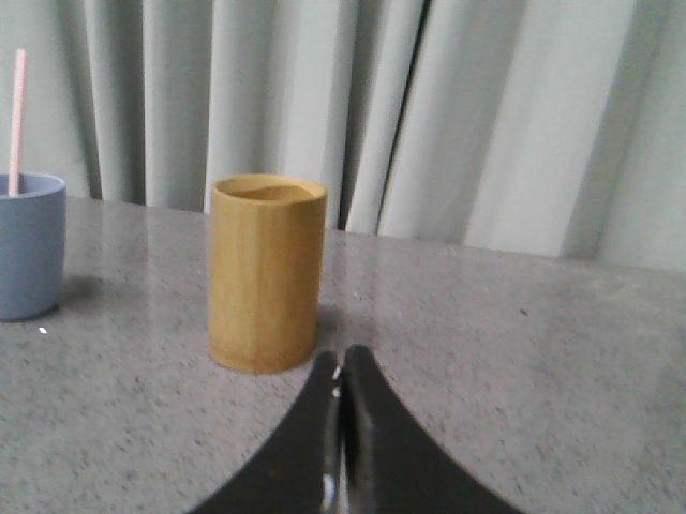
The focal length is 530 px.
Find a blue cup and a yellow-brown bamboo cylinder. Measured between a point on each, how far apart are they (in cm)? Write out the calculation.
Blue cup: at (32, 214), depth ~ 38.3 cm
Yellow-brown bamboo cylinder: at (268, 216), depth ~ 32.7 cm
Difference in the image plane ~ 17.7 cm
Depth difference = 38.3 - 32.7 = 5.6 cm
Straight-line distance = sqrt(difference in the image plane**2 + depth difference**2) = sqrt(17.7**2 + 5.6**2) = 18.6 cm
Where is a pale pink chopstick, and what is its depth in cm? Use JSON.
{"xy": [19, 69], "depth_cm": 42.9}
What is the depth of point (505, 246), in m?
0.713
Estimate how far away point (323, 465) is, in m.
0.071
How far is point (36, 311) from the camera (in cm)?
41.5
